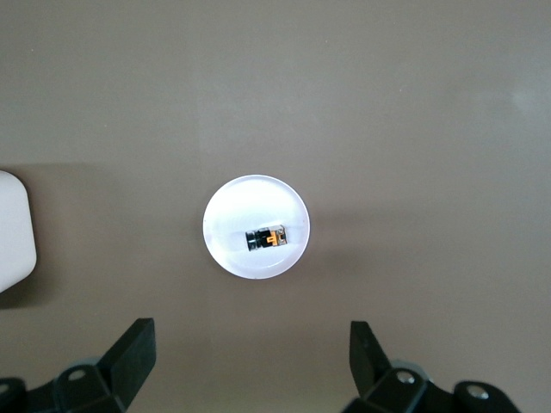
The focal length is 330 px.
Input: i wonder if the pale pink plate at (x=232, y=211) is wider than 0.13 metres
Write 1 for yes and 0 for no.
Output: 1
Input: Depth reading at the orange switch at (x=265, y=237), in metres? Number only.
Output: 0.565
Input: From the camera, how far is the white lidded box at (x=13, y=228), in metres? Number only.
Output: 0.523
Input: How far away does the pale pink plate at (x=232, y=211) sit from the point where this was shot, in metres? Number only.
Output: 0.590
